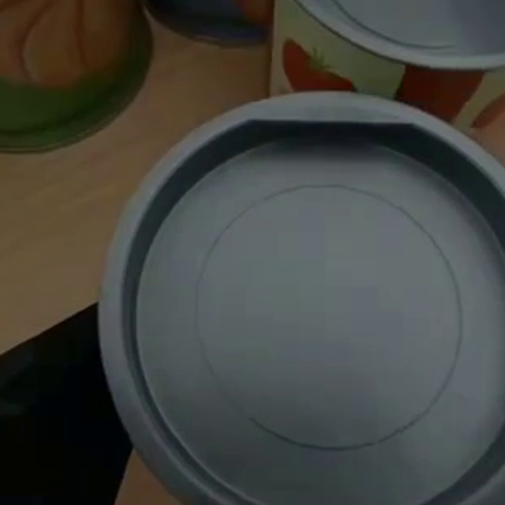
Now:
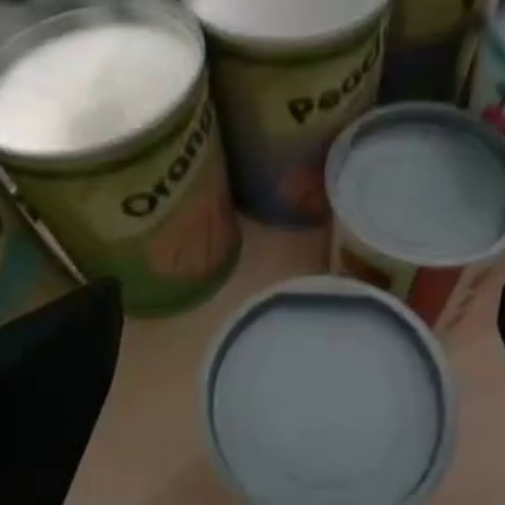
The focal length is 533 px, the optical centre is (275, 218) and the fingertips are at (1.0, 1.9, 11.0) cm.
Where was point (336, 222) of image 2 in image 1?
out of view
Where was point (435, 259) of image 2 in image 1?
[437, 58]
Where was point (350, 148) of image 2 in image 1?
out of view
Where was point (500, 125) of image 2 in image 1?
out of view
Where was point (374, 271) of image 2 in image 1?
[334, 78]
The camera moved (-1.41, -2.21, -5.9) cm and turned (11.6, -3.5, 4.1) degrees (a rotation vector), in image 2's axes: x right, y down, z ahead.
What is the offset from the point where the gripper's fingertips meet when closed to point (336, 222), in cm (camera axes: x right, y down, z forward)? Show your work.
In image 1: out of view, so can't triangulate
Depth by eye: about 16.2 cm
Right of the camera = (x - centre x) * depth / focal length = (336 - 275) * 16.2 / 533 = 1.9 cm
Down from the camera = (y - centre y) * depth / focal length = (222 - 218) * 16.2 / 533 = 0.1 cm
Offset = (right, down, depth) - fingertips = (1.9, 0.1, 16.2) - (1.0, 1.9, 11.0) = (0.9, -1.8, 5.2) cm
Would closing now pinch that exact spot? no
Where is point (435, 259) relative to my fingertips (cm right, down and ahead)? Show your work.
In image 1: (437, 58)
Lens distortion: small
With the camera's turn undone = (437, 58) rotated by (-11.6, 3.5, -4.1) degrees = (458, 156)
Parallax in y = 156 - 259 = -103 px
Pixels from centre = 156 - 218 = -62 px
Depth = (focal length * move down - pixels from centre * move ahead) / parallax = (533 * (-2.21) - (-62) * (-5.9)) / (-103) = (-1177.93 - 365.8) / (-103) = -1543.73 / (-103) = 15.0 cm
Right of the camera = (x - centre x) * depth / focal length = (435 - 275) * 15.0 / 533 = 4.5 cm
Down from the camera = (y - centre y) * depth / focal length = (259 - 218) * 15.0 / 533 = 1.2 cm
Offset = (right, down, depth) - fingertips = (4.5, 1.2, 15.0) - (1.0, 1.9, 11.0) = (3.5, -0.7, 4.0) cm
Would closing now pinch that exact spot? no
